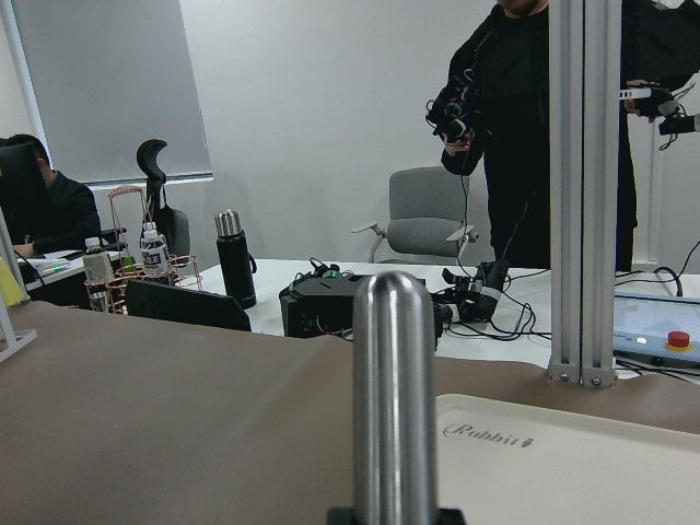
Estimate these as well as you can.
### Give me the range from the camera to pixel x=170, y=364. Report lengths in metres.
0.764 metres.

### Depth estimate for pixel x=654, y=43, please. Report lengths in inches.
37.4 inches.

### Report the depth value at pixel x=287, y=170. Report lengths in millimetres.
3019 millimetres.

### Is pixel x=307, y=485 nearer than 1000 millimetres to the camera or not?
Yes.

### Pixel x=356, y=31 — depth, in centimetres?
258.3 centimetres.

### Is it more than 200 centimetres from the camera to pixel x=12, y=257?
No.

